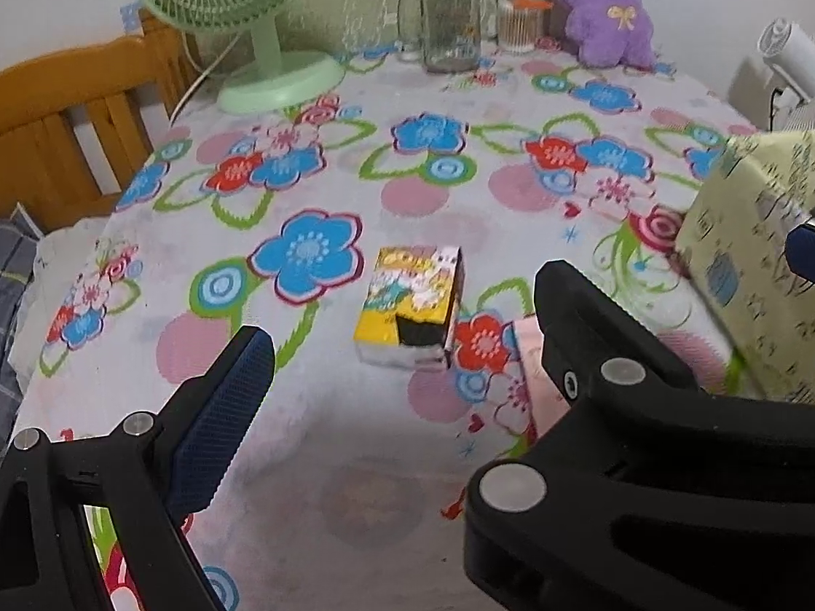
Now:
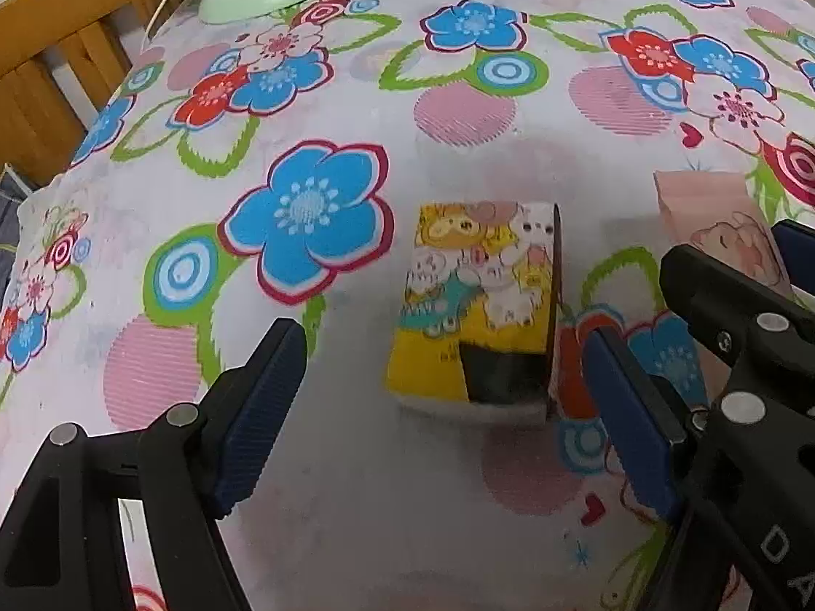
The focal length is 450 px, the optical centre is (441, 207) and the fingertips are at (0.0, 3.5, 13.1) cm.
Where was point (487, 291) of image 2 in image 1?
[414, 291]
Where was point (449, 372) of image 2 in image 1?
[389, 329]
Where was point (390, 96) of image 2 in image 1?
[365, 183]
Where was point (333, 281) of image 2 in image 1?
[325, 293]
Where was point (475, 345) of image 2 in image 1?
[404, 317]
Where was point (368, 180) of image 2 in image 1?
[349, 236]
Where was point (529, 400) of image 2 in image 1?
[433, 345]
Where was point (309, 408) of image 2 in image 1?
[305, 360]
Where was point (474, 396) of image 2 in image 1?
[402, 342]
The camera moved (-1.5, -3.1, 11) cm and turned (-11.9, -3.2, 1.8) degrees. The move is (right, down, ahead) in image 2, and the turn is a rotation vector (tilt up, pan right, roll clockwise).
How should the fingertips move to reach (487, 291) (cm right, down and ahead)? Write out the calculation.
Match in image 1: (414, 291)
Lens distortion: small
Without the rotation = (414, 291) rotated by (11.9, 3.2, -1.8) degrees = (441, 197)
Shift in y = 197 - 291 = -94 px
Pixels from centre = 197 - 207 = -10 px
Depth = (focal length * move down - pixels from centre * move ahead) / shift = (450 * (-3.1) - (-10) * 11) / (-94) = (-1395 - (-110)) / (-94) = -1285 / (-94) = 13.7 cm
Right of the camera = (x - centre x) * depth / focal length = (487 - 441) * 13.7 / 450 = 1.4 cm
Down from the camera = (y - centre y) * depth / focal length = (291 - 207) * 13.7 / 450 = 2.6 cm
Offset = (right, down, depth) - fingertips = (1.4, 2.6, 13.7) - (0.0, 3.5, 13.1) = (1.4, -0.9, 0.6) cm
Is that point where the fingertips would close? maybe
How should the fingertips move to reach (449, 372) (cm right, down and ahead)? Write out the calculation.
Match in image 1: (389, 329)
Lens distortion: small
Without the rotation = (389, 329) rotated by (11.9, 3.2, -1.8) degrees = (418, 233)
Shift in y = 233 - 372 = -139 px
Pixels from centre = 233 - 207 = 26 px
Depth = (focal length * move down - pixels from centre * move ahead) / shift = (450 * (-3.1) - 26 * 11) / (-139) = (-1395 - 286) / (-139) = -1681 / (-139) = 12.1 cm
Right of the camera ≈ 0.2 cm
Down from the camera ≈ 4.7 cm
Offset = (right, down, depth) - fingertips = (0.2, 4.7, 12.1) - (0.0, 3.5, 13.1) = (0.2, 1.2, -1.0) cm
Is that point where the fingertips would close? yes
